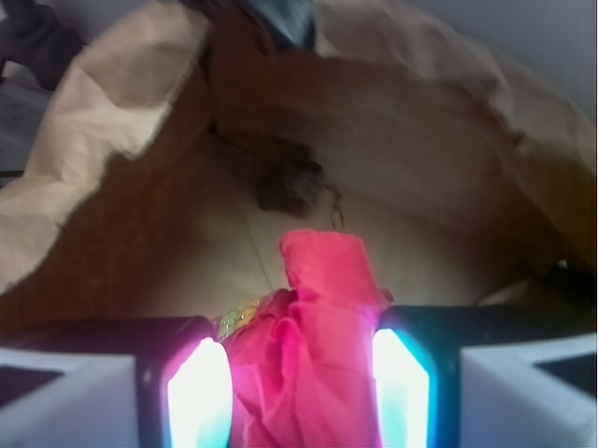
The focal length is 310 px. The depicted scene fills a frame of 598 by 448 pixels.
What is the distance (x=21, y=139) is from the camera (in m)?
0.27
